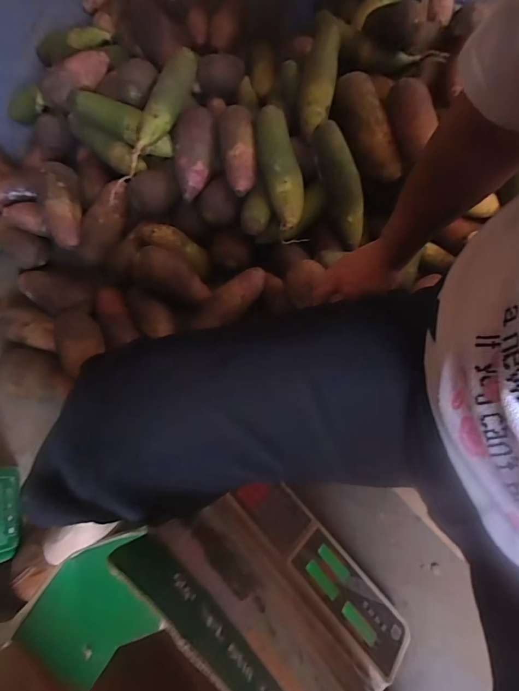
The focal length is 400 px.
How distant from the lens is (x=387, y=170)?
27.43 inches

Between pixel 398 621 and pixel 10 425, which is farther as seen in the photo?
pixel 10 425

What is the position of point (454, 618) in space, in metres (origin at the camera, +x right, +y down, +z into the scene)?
(0.293, 0.410, 0.597)

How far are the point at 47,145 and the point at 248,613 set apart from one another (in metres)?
0.862

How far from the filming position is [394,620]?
0.571 meters

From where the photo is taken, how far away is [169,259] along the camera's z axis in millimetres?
680

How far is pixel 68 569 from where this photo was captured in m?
0.302

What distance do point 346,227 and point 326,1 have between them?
0.810 m

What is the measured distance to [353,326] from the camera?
371 mm

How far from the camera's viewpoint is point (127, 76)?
72.1cm

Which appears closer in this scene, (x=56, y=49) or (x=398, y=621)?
(x=398, y=621)

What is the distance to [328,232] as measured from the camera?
0.716 meters

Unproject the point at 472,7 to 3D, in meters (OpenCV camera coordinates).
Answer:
(0.382, -0.605, 0.711)

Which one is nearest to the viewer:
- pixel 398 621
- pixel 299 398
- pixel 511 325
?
pixel 511 325

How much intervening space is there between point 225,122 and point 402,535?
746mm

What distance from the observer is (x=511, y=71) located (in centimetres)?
21.1

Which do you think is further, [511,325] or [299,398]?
[299,398]

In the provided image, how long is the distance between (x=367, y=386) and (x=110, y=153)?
686 mm

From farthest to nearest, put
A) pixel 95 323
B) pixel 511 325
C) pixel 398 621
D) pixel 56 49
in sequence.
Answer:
1. pixel 56 49
2. pixel 95 323
3. pixel 398 621
4. pixel 511 325

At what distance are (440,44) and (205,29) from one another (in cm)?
48.3

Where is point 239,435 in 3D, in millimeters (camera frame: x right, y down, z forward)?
(-15, 65, 287)

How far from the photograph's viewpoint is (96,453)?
10.77 inches

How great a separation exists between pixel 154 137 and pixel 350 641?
81.6 cm
